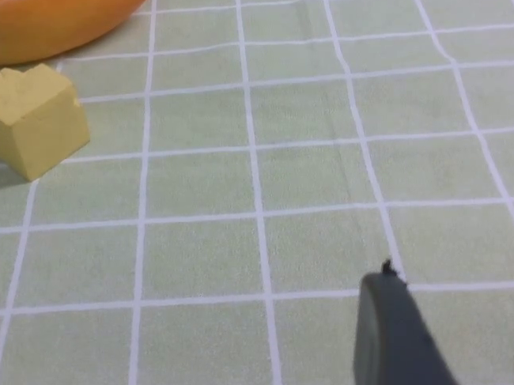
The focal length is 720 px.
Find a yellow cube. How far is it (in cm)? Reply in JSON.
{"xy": [27, 111], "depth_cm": 30.5}
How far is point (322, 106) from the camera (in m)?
0.338
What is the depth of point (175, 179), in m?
0.313
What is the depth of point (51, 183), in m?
0.319
